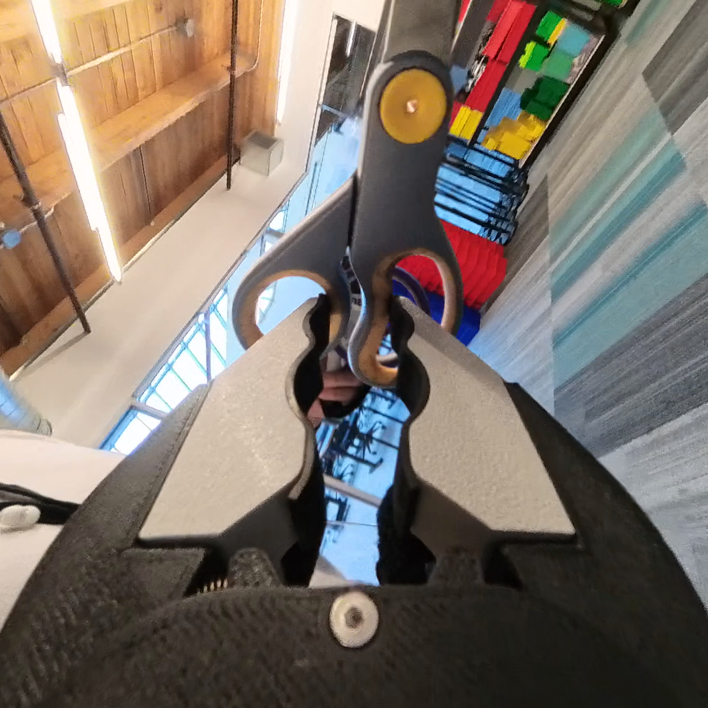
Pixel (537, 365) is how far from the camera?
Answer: 7 feet
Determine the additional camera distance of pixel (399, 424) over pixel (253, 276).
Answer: 12 feet
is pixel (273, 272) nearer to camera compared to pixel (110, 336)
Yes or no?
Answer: yes
